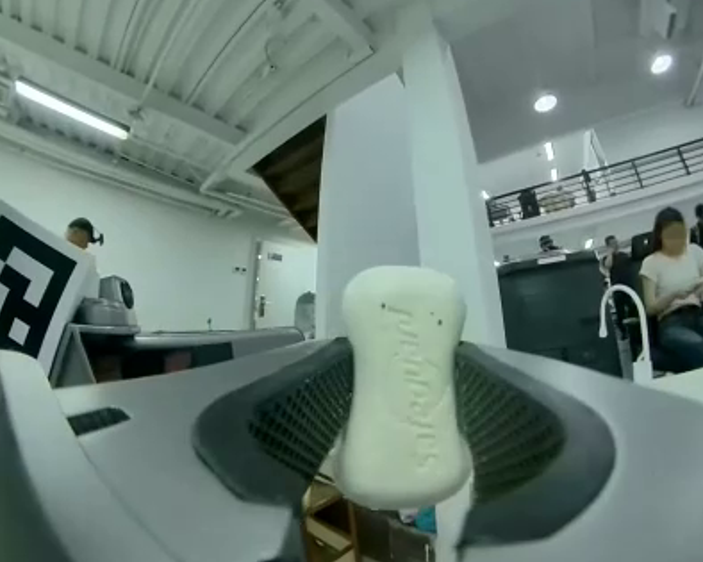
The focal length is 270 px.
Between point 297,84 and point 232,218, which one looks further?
point 232,218

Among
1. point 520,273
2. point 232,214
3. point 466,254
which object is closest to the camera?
point 466,254

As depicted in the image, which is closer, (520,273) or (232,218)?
(520,273)

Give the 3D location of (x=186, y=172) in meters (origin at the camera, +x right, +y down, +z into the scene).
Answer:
(-2.144, -1.257, 3.053)

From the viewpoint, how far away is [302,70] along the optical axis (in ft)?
5.131

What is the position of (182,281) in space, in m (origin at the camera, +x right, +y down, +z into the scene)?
(-2.234, 0.080, 3.447)

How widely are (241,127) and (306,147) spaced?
0.680 m

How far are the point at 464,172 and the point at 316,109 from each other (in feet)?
4.667

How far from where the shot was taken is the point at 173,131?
223.9cm

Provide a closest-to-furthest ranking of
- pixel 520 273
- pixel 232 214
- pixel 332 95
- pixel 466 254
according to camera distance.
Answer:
pixel 466 254 → pixel 520 273 → pixel 332 95 → pixel 232 214

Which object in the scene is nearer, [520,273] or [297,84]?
[520,273]

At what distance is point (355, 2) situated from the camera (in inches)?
40.58

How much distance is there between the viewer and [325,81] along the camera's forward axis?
1448 millimetres

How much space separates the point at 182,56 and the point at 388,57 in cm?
149.7

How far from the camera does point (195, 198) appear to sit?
127.21 inches

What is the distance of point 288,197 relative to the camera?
2.897 m

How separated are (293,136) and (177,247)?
7.907 ft

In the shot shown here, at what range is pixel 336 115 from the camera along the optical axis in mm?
1679

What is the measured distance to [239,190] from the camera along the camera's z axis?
3301 millimetres

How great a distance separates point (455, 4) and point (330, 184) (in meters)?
1.271

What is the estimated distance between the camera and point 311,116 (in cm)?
179.3

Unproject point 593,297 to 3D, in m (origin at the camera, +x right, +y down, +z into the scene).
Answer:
(1.021, 0.128, 0.900)

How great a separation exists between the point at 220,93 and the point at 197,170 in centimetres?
143.4
